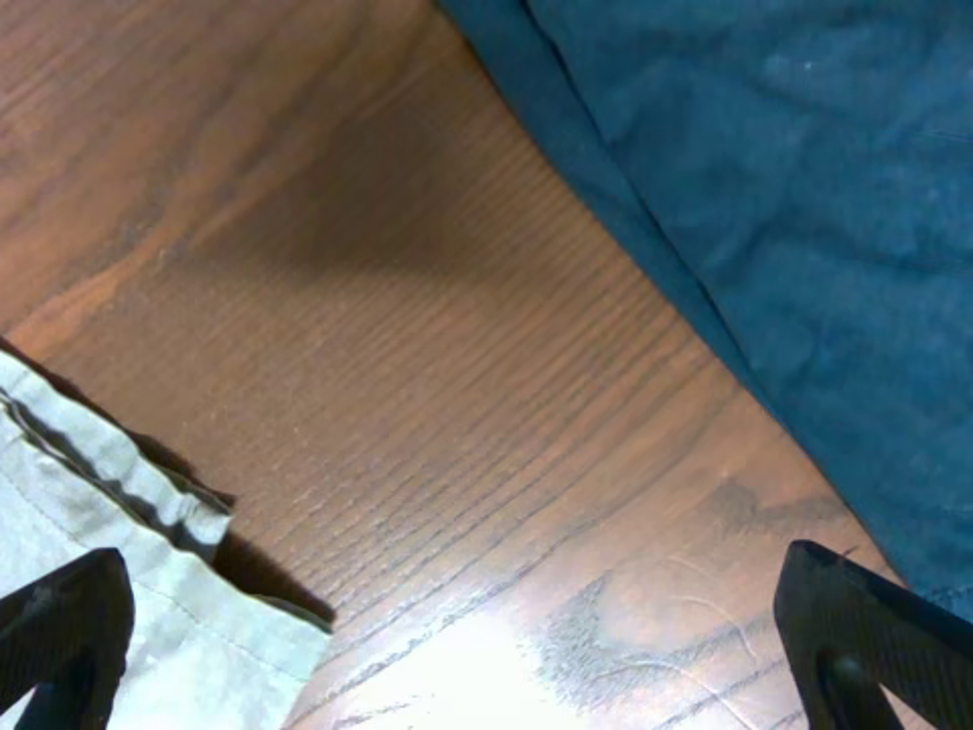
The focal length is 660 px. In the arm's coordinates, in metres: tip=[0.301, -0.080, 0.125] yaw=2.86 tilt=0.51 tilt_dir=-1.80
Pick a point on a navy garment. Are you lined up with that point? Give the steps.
Navy garment: at (830, 153)
Where the gripper would land: (461, 492)
Gap right in the picture: about 0.130 m
Gap up in the picture: about 0.119 m
Picture right, in the arm's axes = (cos(yaw), sin(yaw)) = (cos(2.86), sin(2.86)) = (-0.961, 0.278)
Picture up, in the arm's axes = (-sin(yaw), cos(yaw)) = (-0.278, -0.961)
Move = gap right * picture right + gap up * picture up = 0.130 * (-0.961, 0.278) + 0.119 * (-0.278, -0.961) = (-0.158, -0.078) m
Goal = tip + move = (0.301, -0.080) + (-0.158, -0.078) = (0.143, -0.158) m
Distance to move = sqrt((-0.158)^2 + (-0.078)^2) = 0.176 m
Lined up (within 0.02 m)? 0.176 >= 0.02, so no
